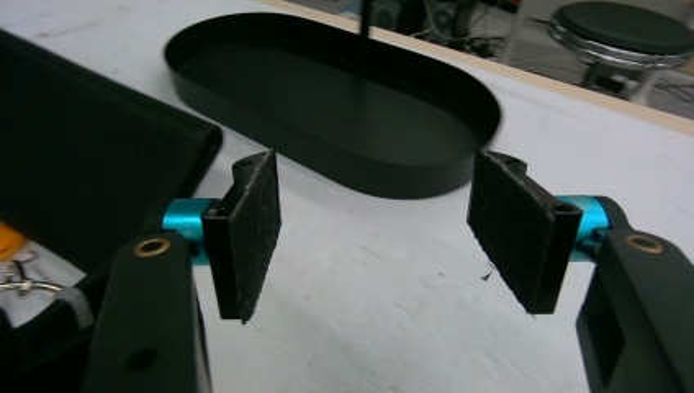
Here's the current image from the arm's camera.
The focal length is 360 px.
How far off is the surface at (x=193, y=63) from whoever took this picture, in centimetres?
34.5 centimetres.
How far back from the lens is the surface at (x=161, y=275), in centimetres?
6.2 centimetres.
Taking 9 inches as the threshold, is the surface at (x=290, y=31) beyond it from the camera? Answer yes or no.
Yes.
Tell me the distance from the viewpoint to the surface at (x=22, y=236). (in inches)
7.6 inches.
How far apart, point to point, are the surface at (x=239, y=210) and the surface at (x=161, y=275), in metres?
0.021 metres.
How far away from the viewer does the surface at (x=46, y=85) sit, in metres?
0.179 metres.
